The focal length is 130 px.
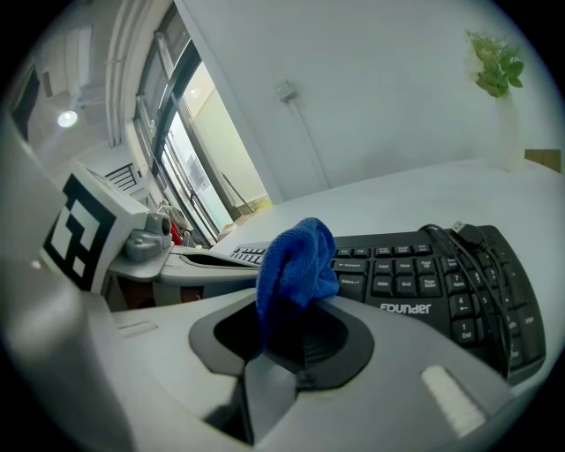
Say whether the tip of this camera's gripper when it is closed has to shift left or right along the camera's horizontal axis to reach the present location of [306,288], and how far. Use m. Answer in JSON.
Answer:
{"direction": "right", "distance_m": 0.020}

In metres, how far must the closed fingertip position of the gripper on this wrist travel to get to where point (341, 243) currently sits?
0.10

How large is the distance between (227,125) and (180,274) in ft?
4.61

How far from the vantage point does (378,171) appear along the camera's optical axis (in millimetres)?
484

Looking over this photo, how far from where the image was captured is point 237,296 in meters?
0.08

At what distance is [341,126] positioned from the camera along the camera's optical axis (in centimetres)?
46.3

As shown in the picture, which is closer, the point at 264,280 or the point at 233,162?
the point at 264,280

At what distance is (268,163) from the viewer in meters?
0.72

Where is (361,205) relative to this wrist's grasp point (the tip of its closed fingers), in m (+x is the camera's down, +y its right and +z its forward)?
(-0.096, 0.182, 0.173)

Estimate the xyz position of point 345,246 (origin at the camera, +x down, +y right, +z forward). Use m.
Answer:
(0.028, 0.076, 0.157)

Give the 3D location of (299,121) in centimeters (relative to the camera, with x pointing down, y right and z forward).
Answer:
(-47.6, 6.8, 52.6)

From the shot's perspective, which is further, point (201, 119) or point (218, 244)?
point (201, 119)

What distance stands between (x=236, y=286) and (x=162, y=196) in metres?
4.07

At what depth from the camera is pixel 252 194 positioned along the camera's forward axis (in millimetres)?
1357

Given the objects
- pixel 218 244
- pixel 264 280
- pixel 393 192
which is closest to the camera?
pixel 264 280

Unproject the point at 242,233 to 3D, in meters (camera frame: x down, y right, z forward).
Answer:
(0.037, -0.166, 0.502)

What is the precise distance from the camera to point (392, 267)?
4.07 inches

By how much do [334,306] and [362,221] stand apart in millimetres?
204

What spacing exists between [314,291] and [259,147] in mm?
785

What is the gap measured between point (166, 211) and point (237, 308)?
310.9 cm

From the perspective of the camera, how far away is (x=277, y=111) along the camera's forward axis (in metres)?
0.54

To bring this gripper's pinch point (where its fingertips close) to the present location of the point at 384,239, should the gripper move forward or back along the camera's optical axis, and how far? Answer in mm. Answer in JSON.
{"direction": "forward", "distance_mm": 26}

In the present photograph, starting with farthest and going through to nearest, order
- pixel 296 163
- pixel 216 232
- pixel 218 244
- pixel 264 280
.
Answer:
1. pixel 216 232
2. pixel 296 163
3. pixel 218 244
4. pixel 264 280

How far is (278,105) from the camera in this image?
518 millimetres

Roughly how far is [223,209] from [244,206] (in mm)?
400

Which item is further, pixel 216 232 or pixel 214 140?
pixel 216 232

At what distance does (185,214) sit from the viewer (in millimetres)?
2374
